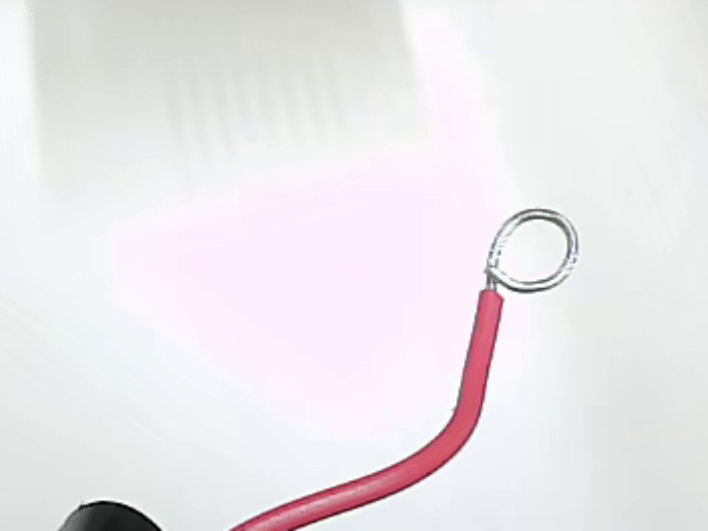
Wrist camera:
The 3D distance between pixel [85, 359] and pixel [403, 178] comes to 8 cm.
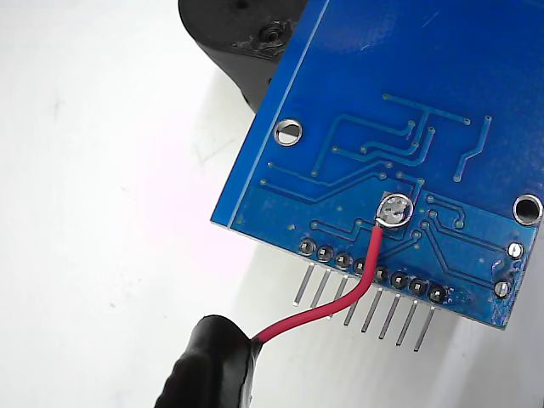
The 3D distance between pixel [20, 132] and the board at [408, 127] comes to 24 cm.
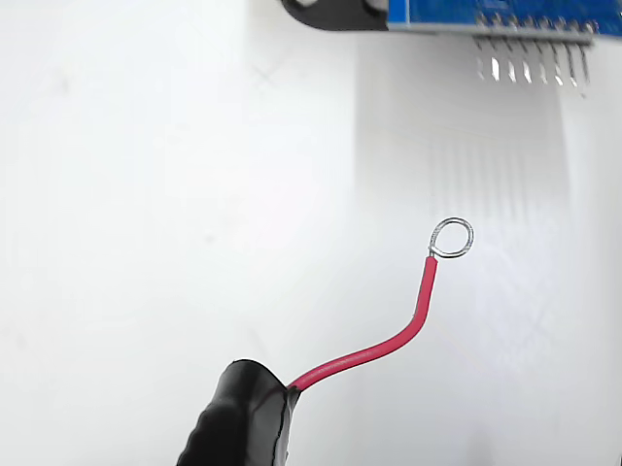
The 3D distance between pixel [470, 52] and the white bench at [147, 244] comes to 16 cm.
